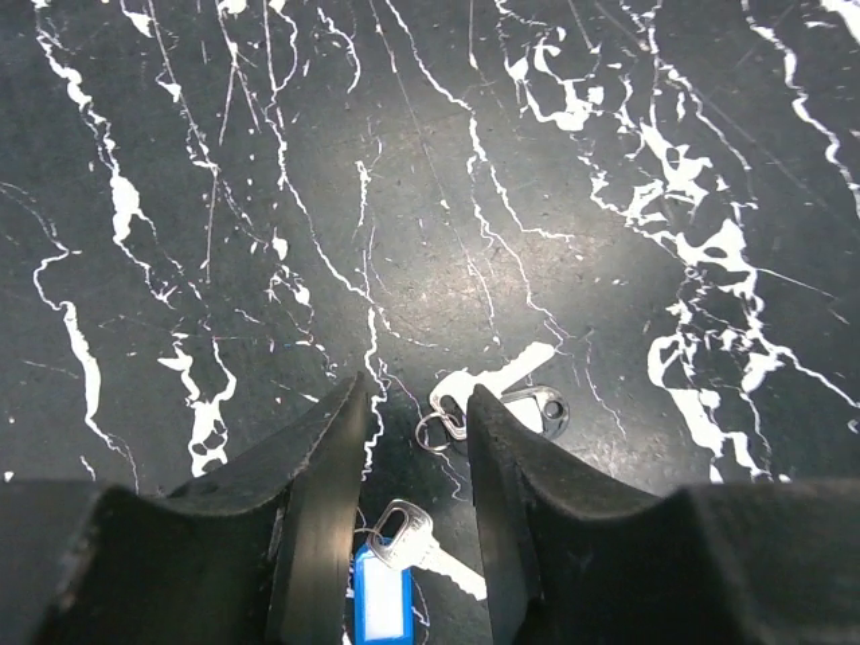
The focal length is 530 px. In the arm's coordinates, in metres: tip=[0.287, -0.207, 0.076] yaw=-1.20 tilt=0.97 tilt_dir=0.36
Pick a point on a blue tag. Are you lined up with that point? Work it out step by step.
Blue tag: pixel (383, 590)
Where the gripper would land if lowered straight down: (412, 388)
Offset right in the image: about -0.010 m
Offset up in the image: about -0.076 m
Image right, in the arm's axes = (cos(yaw), sin(yaw)) = (cos(-1.20), sin(-1.20)) = (0.362, -0.932)
Image up, in the arm's axes = (-sin(yaw), cos(yaw)) = (0.932, 0.362)
Move = offset right * image right + offset up * image up = -0.010 * (0.362, -0.932) + (-0.076) * (0.932, 0.362) = (-0.074, -0.018) m
New position = tip + move = (0.287, -0.207) + (-0.074, -0.018) = (0.213, -0.225) m
Length of the move = sqrt((-0.074)^2 + (-0.018)^2) = 0.076 m
Lined up (within 0.02 m)? 0.076 >= 0.02, so no
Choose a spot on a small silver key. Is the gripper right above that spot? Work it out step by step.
Small silver key: pixel (413, 547)
Where the gripper would land if lowered straight down: (412, 388)
Offset right in the image: about 0.000 m
Offset up in the image: about -0.060 m
Image right, in the arm's axes = (cos(yaw), sin(yaw)) = (cos(-1.20), sin(-1.20)) = (0.362, -0.932)
Image up, in the arm's axes = (-sin(yaw), cos(yaw)) = (0.932, 0.362)
Move = offset right * image right + offset up * image up = 0.000 * (0.362, -0.932) + (-0.060) * (0.932, 0.362) = (-0.056, -0.022) m
New position = tip + move = (0.287, -0.207) + (-0.056, -0.022) = (0.231, -0.229) m
Length of the move = sqrt((-0.056)^2 + (-0.022)^2) = 0.060 m
Lined up (within 0.02 m)? 0.060 >= 0.02, so no
